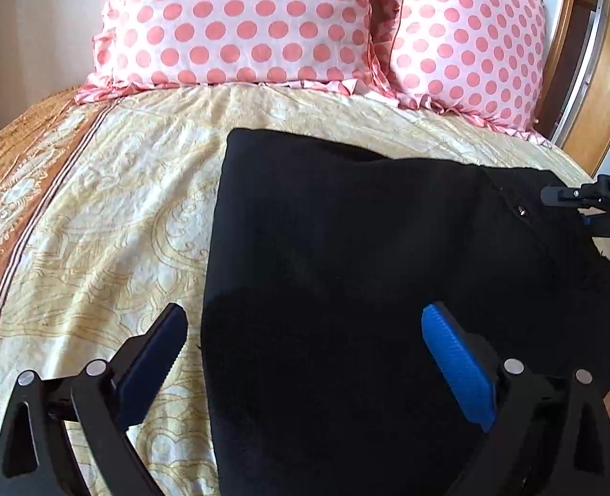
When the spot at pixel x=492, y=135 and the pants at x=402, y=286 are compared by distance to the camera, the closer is the pants at x=402, y=286.
